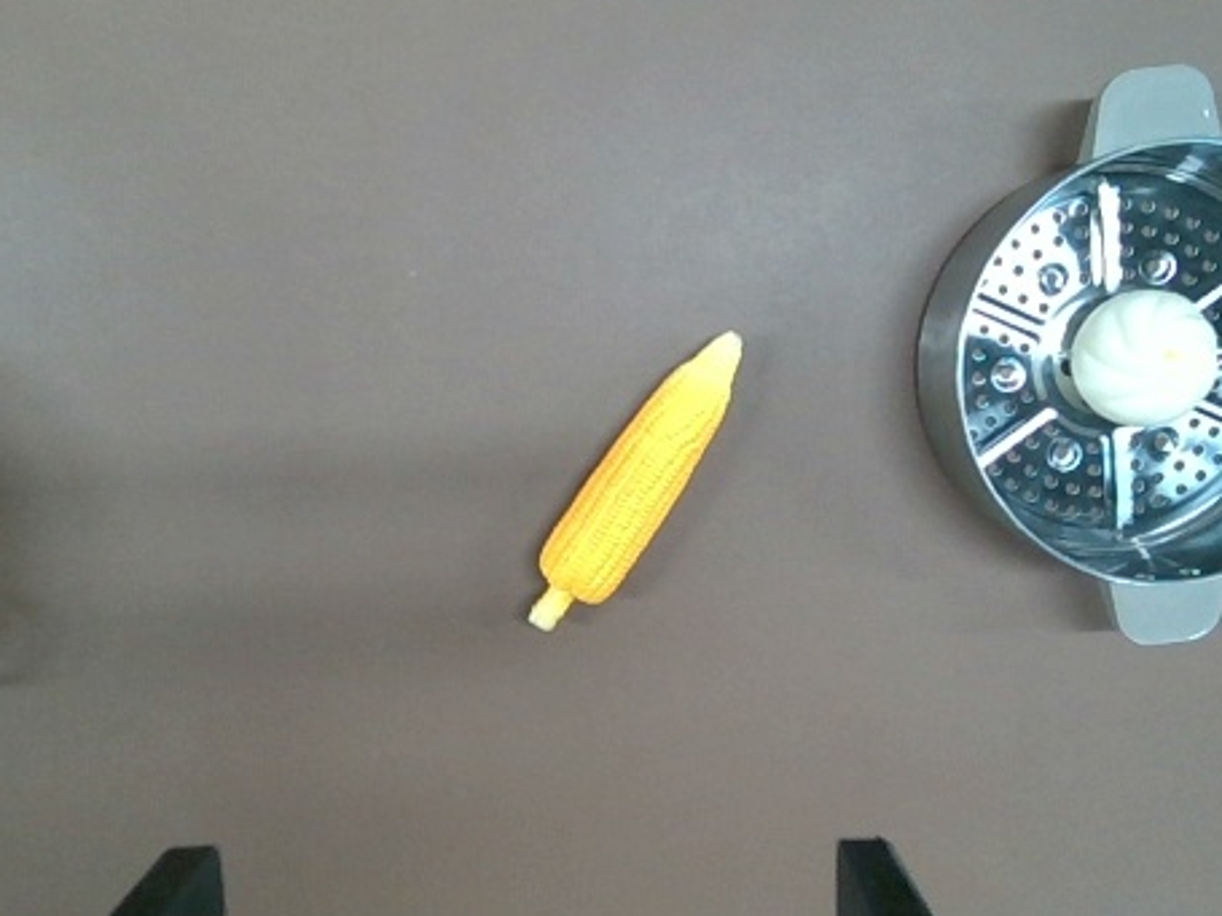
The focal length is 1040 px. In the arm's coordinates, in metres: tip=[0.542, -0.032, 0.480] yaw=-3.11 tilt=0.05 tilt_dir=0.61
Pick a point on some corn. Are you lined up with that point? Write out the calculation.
Corn: at (635, 487)
Where the gripper would land: (608, 470)
Gap right in the image ≈ 0.016 m
Gap up in the image ≈ -0.009 m
Image right, in the arm's axes = (cos(yaw), sin(yaw)) = (cos(-3.11), sin(-3.11)) = (-1.000, -0.032)
Image up, in the arm's axes = (-sin(yaw), cos(yaw)) = (0.032, -1.000)
Move = gap right * image right + gap up * image up = 0.016 * (-1.000, -0.032) + (-0.009) * (0.032, -1.000) = (-0.016, 0.008) m
Goal = tip + move = (0.542, -0.032) + (-0.016, 0.008) = (0.526, -0.024) m
Length of the move = sqrt((-0.016)^2 + 0.008^2) = 0.018 m
Lined up (within 0.02 m)? 0.018 < 0.02, so yes
